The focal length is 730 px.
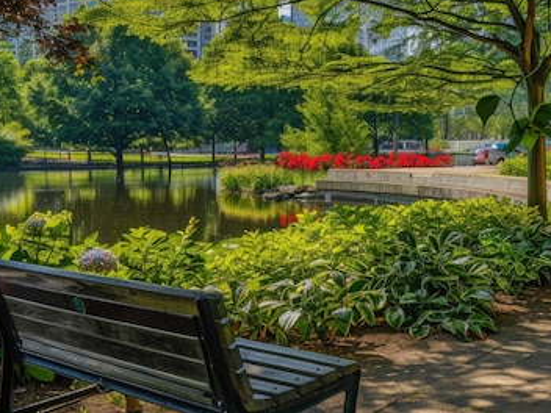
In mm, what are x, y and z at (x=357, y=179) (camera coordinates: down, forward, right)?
(-804, 21314, 2416)

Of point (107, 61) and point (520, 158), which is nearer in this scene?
point (520, 158)

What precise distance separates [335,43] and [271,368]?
604 centimetres

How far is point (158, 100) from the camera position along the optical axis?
136ft

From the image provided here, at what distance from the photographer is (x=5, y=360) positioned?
314 centimetres

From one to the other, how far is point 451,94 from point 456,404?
646 centimetres

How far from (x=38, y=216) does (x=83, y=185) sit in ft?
71.0

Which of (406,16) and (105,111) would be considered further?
(105,111)

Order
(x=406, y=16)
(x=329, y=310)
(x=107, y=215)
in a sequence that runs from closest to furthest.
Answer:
(x=329, y=310) < (x=406, y=16) < (x=107, y=215)

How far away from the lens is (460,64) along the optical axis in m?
8.33

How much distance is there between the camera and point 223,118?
4520 cm

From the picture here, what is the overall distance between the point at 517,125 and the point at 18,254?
11.5 ft

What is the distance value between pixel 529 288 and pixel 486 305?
1247 millimetres

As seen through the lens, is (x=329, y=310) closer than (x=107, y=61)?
Yes

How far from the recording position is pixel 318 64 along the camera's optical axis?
322 inches

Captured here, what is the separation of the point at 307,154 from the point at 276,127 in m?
14.6

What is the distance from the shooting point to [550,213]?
37.8 feet

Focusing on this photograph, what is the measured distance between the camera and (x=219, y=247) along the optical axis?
5.83 metres

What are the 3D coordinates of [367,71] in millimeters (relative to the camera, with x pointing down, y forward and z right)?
(-1508, 8080, 1022)

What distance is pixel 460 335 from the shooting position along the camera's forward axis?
451 cm

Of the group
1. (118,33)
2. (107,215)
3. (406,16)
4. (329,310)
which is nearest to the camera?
(329,310)

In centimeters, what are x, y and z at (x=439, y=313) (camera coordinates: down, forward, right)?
(71, 477, 108)

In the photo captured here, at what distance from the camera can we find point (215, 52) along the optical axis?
782 cm
